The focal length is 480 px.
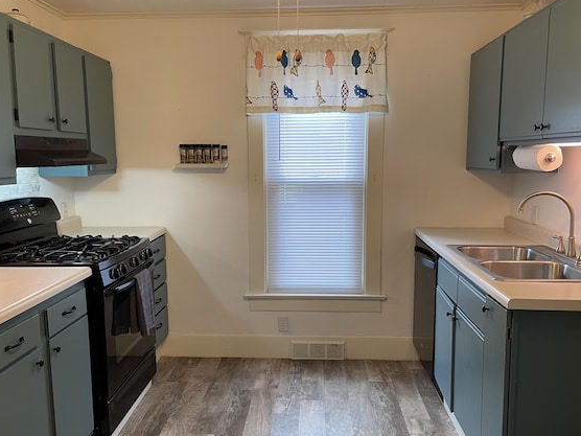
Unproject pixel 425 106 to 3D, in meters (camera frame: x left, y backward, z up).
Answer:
(-0.97, -3.48, 0.80)

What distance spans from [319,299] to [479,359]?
63.4 inches

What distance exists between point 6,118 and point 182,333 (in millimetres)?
2051

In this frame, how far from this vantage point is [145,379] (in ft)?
10.2

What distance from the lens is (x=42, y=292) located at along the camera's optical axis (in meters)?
1.97

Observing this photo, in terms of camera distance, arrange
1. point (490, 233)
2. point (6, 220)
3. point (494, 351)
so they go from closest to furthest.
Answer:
point (494, 351) < point (6, 220) < point (490, 233)

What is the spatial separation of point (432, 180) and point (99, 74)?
247 cm

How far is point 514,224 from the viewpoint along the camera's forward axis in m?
3.36

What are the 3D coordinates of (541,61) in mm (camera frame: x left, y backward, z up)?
(-1202, -2322, 749)

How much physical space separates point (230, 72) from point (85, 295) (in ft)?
6.26

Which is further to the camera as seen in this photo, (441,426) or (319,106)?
(319,106)

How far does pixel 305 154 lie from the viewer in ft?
11.7

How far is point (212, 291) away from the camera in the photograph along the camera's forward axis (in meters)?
3.73

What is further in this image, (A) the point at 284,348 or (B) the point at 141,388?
(A) the point at 284,348

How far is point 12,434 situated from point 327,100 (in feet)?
8.70

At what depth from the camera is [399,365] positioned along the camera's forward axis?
11.8 ft

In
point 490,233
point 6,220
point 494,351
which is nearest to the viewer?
point 494,351

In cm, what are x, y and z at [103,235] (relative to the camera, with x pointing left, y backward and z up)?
(128, -331, -12)

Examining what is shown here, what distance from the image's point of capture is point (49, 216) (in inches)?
124

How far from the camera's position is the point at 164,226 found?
3.68 meters

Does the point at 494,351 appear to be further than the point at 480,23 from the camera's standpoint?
No

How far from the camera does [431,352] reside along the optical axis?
3.09 m

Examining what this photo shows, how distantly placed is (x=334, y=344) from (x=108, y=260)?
73.9 inches
